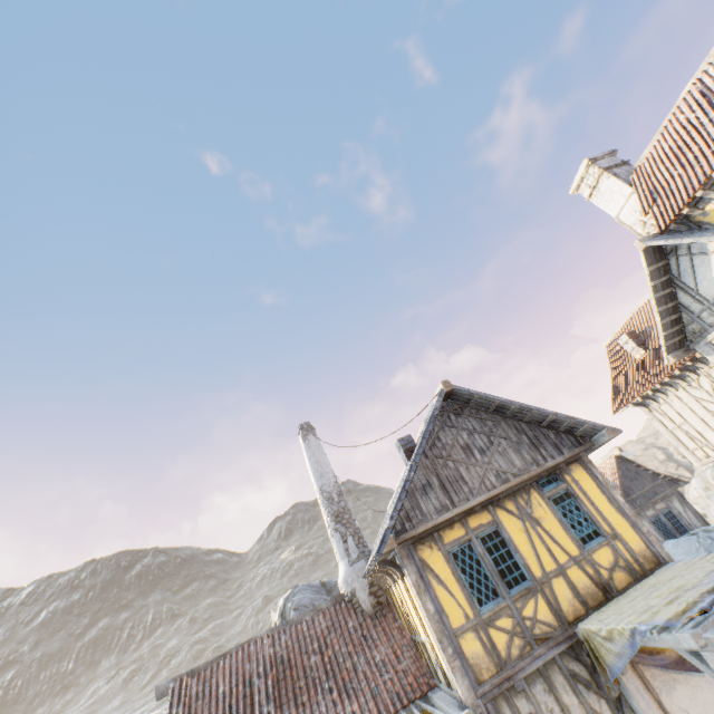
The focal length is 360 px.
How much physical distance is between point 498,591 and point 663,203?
12.0 m

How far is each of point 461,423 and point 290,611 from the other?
14.4m

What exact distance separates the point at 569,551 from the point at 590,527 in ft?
2.96

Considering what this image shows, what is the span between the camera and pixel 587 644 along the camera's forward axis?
7.09 m

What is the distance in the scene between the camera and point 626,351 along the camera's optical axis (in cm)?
1567

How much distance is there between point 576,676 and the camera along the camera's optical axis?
7082mm

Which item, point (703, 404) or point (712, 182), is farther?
point (703, 404)

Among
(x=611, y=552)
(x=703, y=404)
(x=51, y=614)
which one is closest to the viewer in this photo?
(x=611, y=552)

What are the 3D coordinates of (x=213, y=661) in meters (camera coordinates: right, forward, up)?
(-4.35, 10.82, -9.21)

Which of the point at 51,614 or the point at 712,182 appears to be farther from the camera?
the point at 51,614

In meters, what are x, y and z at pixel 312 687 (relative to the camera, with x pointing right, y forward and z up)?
(-1.19, 9.64, -8.93)

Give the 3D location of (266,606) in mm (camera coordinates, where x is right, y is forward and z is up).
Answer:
(-17191, 67500, -47145)

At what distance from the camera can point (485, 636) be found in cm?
739

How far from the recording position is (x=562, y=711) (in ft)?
22.3

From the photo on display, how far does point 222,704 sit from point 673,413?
57.9ft

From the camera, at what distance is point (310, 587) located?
1953cm

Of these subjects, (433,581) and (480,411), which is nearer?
(433,581)

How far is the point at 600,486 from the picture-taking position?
30.6 ft

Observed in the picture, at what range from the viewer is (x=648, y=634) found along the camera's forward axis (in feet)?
18.8

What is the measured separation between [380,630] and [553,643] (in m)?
5.18

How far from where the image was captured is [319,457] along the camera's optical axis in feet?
47.5

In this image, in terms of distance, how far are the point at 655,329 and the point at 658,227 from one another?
5.12 m

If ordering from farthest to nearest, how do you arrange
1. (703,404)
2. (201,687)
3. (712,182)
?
(703,404), (201,687), (712,182)
